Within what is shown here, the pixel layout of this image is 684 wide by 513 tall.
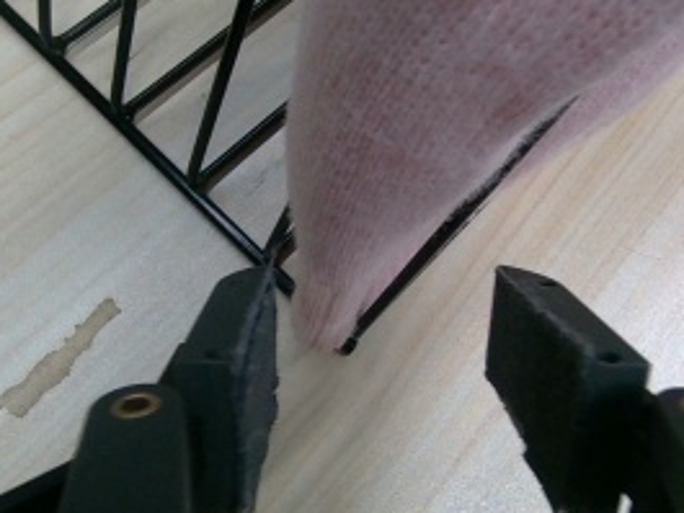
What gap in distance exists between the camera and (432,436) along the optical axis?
0.15m

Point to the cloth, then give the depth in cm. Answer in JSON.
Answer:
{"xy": [460, 109], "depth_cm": 6.5}

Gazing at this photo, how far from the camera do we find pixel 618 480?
7.5cm

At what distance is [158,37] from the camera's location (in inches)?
7.11

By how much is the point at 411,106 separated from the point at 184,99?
127 mm

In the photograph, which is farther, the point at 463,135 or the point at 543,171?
the point at 543,171

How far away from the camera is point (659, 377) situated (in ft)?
0.54

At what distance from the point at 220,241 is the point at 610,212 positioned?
12.1 centimetres

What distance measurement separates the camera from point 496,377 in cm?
10.5

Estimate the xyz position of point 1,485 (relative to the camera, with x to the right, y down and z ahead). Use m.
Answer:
(-0.087, 0.059, 0.139)

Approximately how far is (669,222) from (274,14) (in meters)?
0.14

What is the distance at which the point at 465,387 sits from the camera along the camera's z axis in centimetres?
15.8

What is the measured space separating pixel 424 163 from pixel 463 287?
0.10m

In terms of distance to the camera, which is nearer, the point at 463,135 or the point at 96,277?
the point at 463,135

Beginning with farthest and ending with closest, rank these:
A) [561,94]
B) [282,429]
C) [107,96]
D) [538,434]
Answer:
[107,96], [282,429], [538,434], [561,94]

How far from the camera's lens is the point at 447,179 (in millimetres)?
77

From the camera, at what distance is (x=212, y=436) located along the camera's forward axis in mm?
72

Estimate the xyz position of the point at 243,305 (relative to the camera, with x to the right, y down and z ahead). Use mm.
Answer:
(-15, 8, 87)
